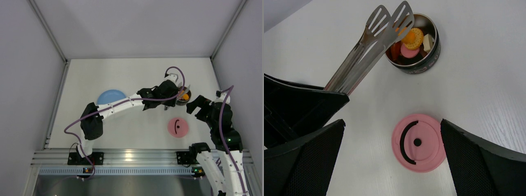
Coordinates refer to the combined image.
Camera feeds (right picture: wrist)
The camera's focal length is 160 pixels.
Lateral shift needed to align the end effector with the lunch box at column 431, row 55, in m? 0.078 to the right
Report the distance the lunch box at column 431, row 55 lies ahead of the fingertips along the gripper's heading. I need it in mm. 195
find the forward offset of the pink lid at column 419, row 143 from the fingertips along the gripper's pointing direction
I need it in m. 0.065
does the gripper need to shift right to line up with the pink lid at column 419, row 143 Yes.
